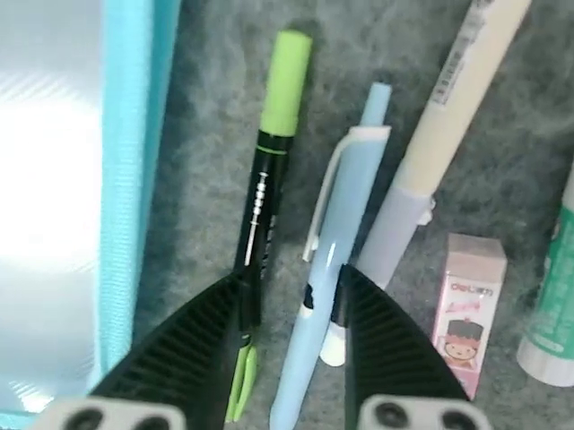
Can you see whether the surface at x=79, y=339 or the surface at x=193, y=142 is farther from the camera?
My answer is the surface at x=79, y=339.
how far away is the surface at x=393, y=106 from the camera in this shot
Maybe 11.3cm.
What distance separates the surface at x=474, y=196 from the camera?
Somewhere near 12.4cm.
